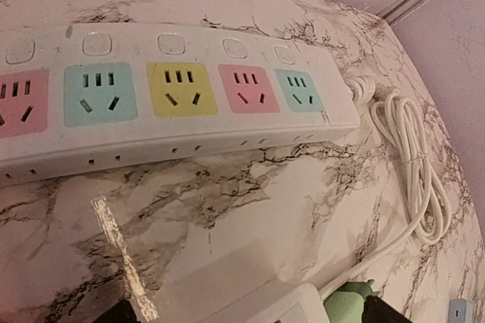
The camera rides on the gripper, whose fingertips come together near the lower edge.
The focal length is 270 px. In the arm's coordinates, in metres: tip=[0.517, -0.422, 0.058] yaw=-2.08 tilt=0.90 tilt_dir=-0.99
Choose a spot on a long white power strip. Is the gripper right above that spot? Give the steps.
Long white power strip: pixel (92, 96)
Where the gripper would land: (204, 303)
Gap right in the image ≈ -0.070 m
Gap up in the image ≈ 0.090 m
Image right, in the arm's axes = (cos(yaw), sin(yaw)) = (cos(-2.08), sin(-2.08)) = (-0.487, -0.873)
Image up, in the arm's axes = (-sin(yaw), cos(yaw)) = (0.873, -0.487)
Move = gap right × image right + gap up × image up = -0.070 × (-0.487, -0.873) + 0.090 × (0.873, -0.487) = (0.113, 0.017) m
New position = tip + move = (0.517, -0.422) + (0.113, 0.017) = (0.630, -0.405) m
Length of the move = √(0.113² + 0.017²) = 0.114 m
Lined up (within 0.02 m)? 0.114 ≥ 0.02, so no
